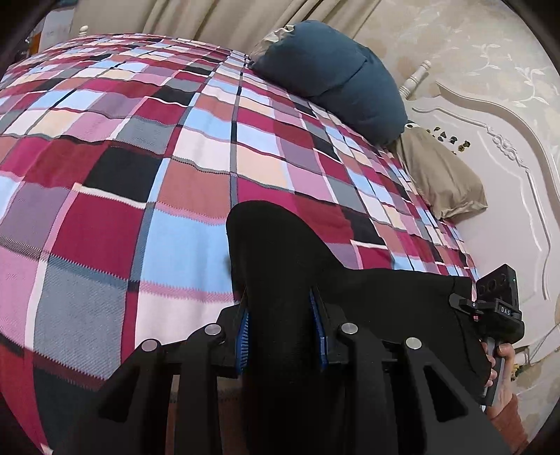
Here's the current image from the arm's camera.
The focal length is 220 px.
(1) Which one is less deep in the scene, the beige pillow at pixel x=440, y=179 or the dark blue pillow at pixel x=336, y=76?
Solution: The dark blue pillow.
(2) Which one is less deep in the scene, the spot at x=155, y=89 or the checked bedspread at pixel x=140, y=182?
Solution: The checked bedspread at pixel x=140, y=182.
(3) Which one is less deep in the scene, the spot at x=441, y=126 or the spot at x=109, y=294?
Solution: The spot at x=109, y=294.
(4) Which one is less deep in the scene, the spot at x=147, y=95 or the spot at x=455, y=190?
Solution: The spot at x=147, y=95.
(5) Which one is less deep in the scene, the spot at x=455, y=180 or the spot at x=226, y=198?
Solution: The spot at x=226, y=198.
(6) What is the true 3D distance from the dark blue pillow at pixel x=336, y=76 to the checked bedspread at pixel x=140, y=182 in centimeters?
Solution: About 60.5 cm.
